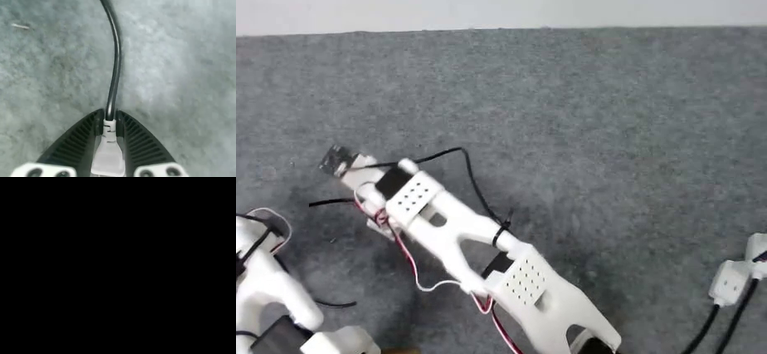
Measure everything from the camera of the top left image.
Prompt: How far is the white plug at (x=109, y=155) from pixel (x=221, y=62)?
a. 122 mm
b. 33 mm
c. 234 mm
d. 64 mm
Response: a

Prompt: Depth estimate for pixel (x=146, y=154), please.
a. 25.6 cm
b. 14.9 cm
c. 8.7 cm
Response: c

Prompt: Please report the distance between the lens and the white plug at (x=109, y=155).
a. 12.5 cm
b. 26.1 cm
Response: a

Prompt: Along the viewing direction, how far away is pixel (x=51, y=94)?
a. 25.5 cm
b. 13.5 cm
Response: b

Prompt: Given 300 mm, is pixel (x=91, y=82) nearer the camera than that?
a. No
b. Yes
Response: b

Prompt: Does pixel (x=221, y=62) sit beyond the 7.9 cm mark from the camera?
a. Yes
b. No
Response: a

